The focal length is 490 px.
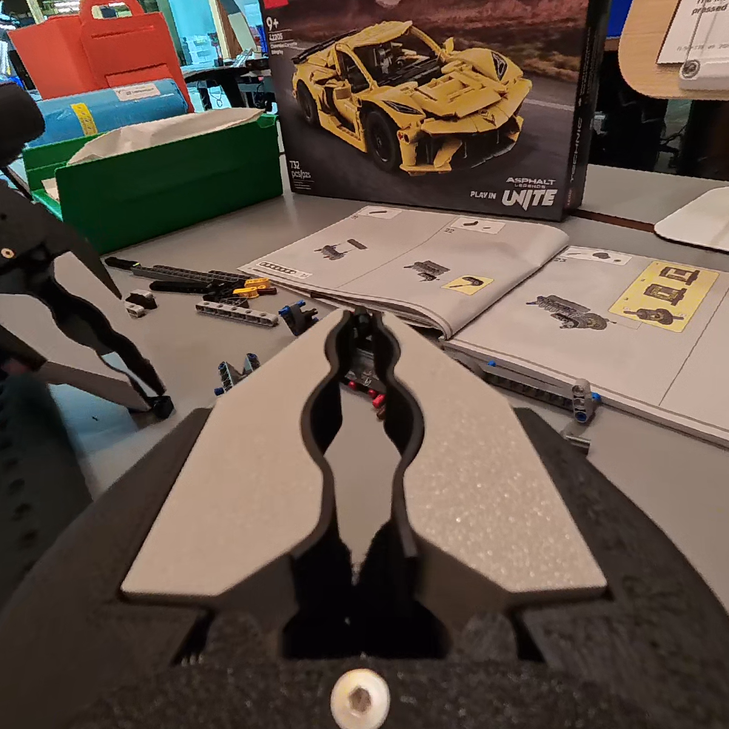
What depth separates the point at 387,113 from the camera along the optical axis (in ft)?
1.808

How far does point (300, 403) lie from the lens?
0.097 m

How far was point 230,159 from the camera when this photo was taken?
62.7 cm

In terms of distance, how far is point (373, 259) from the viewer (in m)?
0.470

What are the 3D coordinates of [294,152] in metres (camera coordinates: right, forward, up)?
(-0.093, 0.662, 0.287)

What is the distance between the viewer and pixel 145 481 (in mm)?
80

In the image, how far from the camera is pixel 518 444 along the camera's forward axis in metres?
0.086

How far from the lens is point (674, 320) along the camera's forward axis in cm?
32.8

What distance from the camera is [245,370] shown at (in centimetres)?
32.9

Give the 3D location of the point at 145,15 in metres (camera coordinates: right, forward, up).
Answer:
(-0.586, 1.325, 0.942)

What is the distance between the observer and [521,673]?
0.051 meters
